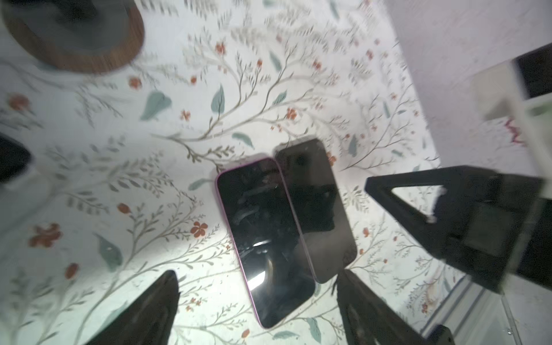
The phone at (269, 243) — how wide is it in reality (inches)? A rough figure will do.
about 3 in
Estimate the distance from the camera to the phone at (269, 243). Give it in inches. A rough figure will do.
about 8 in
